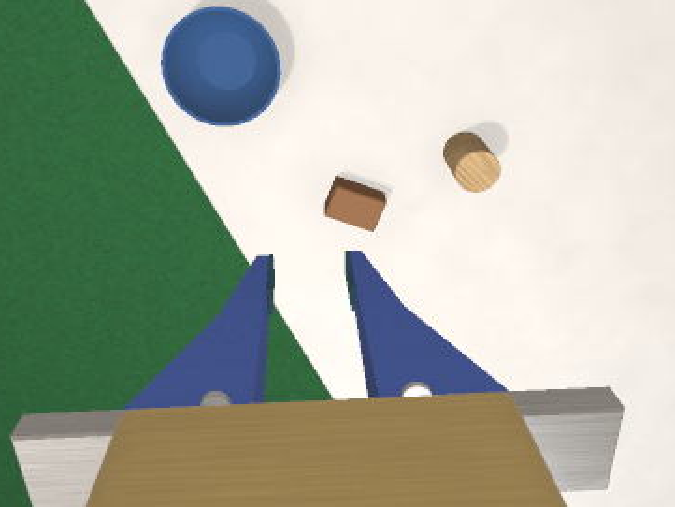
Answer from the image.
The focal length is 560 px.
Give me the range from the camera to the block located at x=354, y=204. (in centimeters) Approx. 47.3 cm
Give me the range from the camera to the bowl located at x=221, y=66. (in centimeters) Approx. 43.0 cm
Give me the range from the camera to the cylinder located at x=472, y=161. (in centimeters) Approx. 43.1 cm
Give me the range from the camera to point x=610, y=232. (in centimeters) Approx. 52.2 cm
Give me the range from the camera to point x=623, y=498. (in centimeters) Approx. 69.7 cm
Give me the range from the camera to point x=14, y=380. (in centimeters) Approx. 139.8 cm
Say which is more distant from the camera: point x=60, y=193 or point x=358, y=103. Point x=60, y=193
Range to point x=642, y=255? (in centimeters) Approx. 53.5 cm
